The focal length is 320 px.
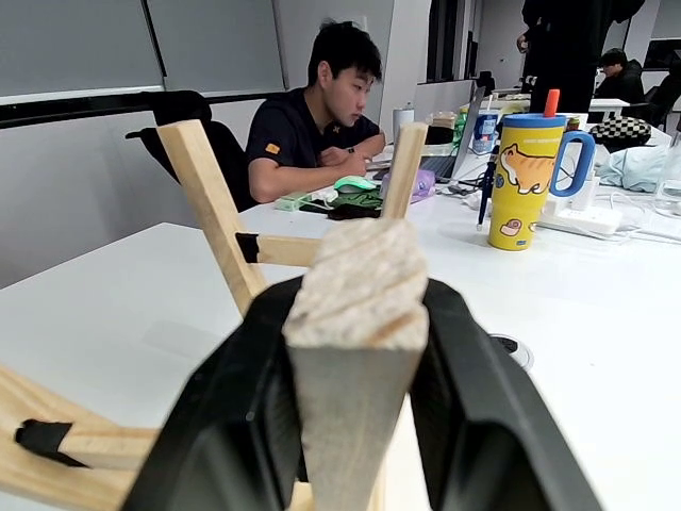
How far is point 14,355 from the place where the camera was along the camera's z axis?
391 mm

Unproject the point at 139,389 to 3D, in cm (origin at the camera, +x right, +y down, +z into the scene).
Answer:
(-21.4, 12.2, 33.5)

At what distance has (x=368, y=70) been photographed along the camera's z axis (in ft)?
3.141

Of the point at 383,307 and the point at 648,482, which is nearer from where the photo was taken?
the point at 383,307

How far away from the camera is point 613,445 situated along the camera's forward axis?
253 millimetres

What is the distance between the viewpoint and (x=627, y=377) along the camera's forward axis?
0.308m

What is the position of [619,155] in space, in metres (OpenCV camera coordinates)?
(0.694, -0.293, 0.819)

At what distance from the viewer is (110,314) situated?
45.2 cm

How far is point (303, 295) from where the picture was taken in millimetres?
67

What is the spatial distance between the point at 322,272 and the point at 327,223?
669 millimetres

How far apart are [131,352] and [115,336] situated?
0.154 ft

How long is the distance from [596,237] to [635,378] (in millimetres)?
356

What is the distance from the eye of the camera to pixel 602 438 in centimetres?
25.9

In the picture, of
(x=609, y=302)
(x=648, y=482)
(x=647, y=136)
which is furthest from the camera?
(x=647, y=136)

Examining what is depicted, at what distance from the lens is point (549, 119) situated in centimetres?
45.4

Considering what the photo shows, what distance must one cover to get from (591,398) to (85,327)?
58.7cm

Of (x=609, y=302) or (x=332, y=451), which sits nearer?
(x=332, y=451)

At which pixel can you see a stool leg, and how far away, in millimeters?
(356, 289), 67 millimeters
